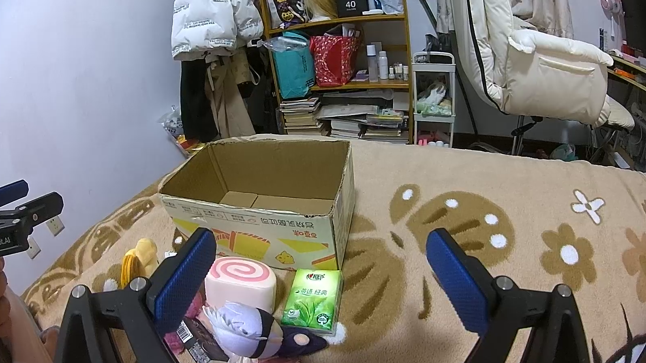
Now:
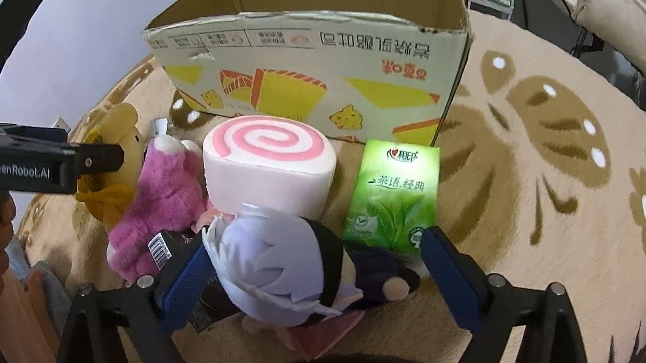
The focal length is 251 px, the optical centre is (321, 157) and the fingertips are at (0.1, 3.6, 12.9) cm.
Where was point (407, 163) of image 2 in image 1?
[317, 280]
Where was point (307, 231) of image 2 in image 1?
[255, 310]
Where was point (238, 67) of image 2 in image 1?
[221, 228]
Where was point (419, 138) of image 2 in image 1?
[327, 266]
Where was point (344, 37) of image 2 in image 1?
[272, 220]
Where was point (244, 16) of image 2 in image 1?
[223, 206]
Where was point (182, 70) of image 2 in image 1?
[185, 223]
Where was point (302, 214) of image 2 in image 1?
[257, 307]
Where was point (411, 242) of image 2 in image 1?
[318, 321]
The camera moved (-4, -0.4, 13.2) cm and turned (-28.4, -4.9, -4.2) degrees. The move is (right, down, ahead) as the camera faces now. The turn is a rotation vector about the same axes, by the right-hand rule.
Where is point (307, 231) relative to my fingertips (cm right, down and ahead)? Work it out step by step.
Same point in image 1: (255, 310)
Lens distortion: too large to triangulate
Depth by eye ≈ 9.6 cm
Right of the camera = (x - centre x) * depth / focal length = (307 - 321) * 9.6 / 251 = -0.5 cm
Down from the camera = (y - centre y) * depth / focal length = (231 - 157) * 9.6 / 251 = 2.8 cm
From the fingertips = (right, down, depth) - fingertips = (-0.5, 2.8, 9.6) - (0.1, 3.6, 12.9) = (-0.6, -0.8, -3.3) cm
Is that point where the fingertips would close? maybe
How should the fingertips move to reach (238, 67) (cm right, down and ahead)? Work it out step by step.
Same point in image 1: (221, 228)
Lens distortion: too large to triangulate
Depth by eye ≈ 16.0 cm
Right of the camera ≈ -5.8 cm
Down from the camera ≈ -6.3 cm
From the fingertips = (right, down, depth) - fingertips = (-5.8, -6.3, 16.0) - (0.1, 3.6, 12.9) = (-5.9, -9.9, 3.1) cm
Is that point where the fingertips would close? no
